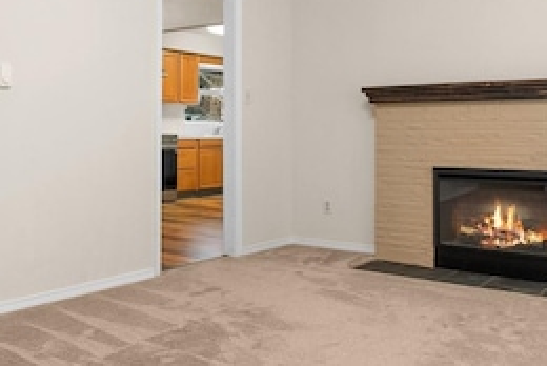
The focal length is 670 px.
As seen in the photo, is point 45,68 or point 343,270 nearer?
point 45,68

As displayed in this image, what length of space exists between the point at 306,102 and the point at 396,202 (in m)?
1.19

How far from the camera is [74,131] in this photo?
3862 mm

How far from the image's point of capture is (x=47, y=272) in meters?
3.74

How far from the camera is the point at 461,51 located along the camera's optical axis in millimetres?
4858

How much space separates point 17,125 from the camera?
3529mm

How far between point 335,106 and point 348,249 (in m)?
1.16

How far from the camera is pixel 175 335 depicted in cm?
316

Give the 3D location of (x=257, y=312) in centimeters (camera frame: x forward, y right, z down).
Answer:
(358, -9, 67)

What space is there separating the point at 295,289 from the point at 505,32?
232cm

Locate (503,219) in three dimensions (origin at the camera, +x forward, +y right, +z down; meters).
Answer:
(4.68, 1.56, 0.23)

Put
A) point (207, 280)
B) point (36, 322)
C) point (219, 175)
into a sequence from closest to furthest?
point (36, 322) → point (207, 280) → point (219, 175)

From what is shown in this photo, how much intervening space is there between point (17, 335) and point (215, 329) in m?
0.92

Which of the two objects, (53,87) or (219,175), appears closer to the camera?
(53,87)

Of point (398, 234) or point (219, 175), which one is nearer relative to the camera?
point (398, 234)

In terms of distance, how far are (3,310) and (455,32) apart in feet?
11.6

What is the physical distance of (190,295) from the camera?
3926 mm

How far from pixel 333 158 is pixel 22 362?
329 cm

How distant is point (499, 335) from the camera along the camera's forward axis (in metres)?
3.27

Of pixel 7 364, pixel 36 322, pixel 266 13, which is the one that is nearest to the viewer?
pixel 7 364

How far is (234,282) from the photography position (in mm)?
4258

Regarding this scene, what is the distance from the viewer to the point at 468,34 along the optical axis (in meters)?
4.82

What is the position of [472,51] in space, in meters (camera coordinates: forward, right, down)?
(4.82, 1.42, -0.96)
